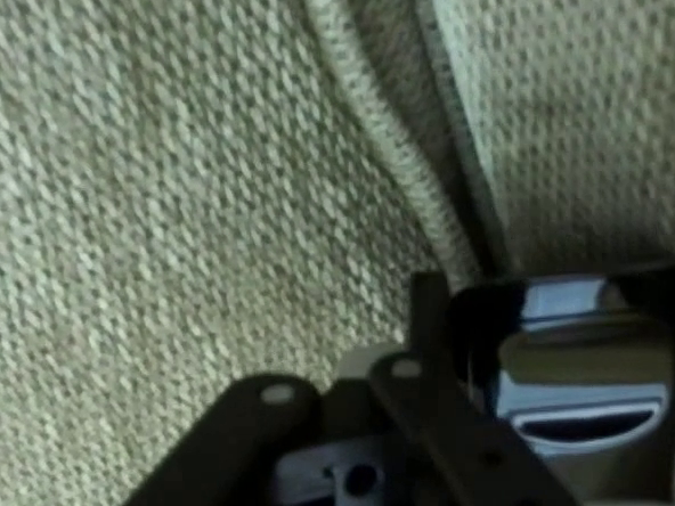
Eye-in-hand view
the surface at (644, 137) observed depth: 14.2 centimetres.
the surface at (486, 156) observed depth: 15.3 centimetres.
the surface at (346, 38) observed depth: 14.0 centimetres.
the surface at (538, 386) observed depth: 14.5 centimetres.
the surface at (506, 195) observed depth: 15.5 centimetres.
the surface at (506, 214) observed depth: 15.7 centimetres.
